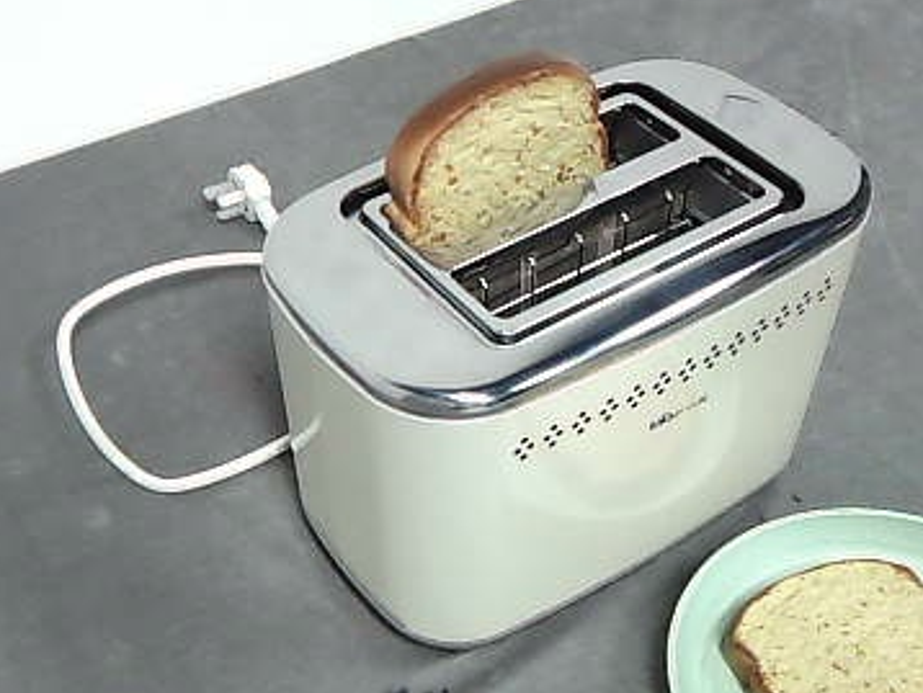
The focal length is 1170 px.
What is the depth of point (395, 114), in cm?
86.5
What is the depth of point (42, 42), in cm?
79.5
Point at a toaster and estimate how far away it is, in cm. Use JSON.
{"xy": [527, 416], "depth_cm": 43.3}
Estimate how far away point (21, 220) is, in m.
0.80
